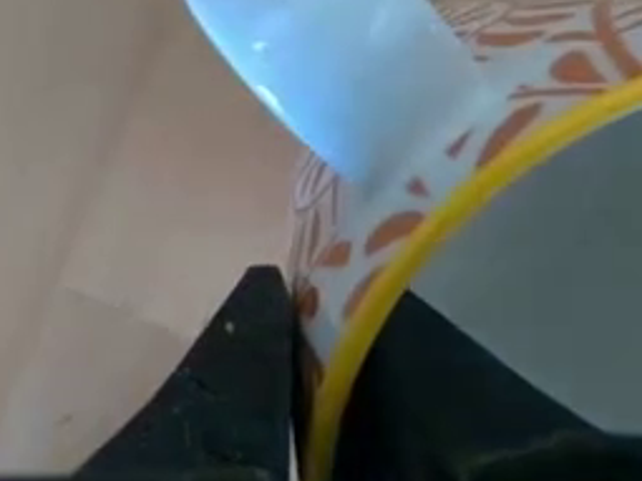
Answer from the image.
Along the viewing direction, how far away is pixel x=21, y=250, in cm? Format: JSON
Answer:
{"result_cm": 17.4}
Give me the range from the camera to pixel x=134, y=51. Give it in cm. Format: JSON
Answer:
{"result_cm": 16.4}
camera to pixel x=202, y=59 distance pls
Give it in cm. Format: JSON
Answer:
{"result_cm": 16.6}
